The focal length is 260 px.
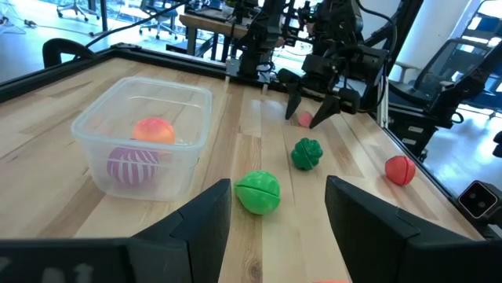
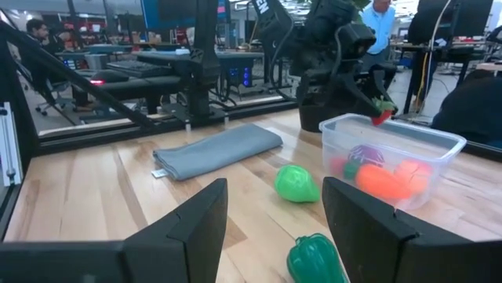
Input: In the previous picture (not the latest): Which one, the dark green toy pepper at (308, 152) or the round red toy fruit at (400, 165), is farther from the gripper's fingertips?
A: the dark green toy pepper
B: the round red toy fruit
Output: B
